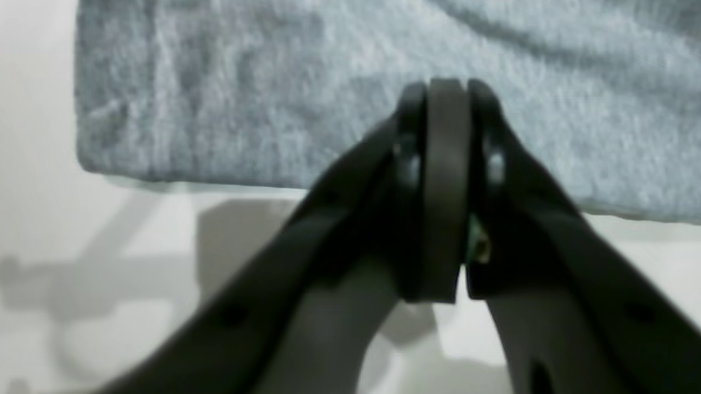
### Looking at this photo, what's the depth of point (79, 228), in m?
About 0.155 m from the camera.

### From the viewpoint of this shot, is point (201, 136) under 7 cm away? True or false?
false

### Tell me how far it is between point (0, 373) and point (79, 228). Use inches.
The distance is about 1.7 in.

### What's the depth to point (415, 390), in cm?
Roughly 16.5 cm.

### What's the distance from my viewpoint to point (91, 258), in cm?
Point (91, 258) sits about 15.5 cm away.

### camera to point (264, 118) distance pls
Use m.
Estimated at 0.157 m.

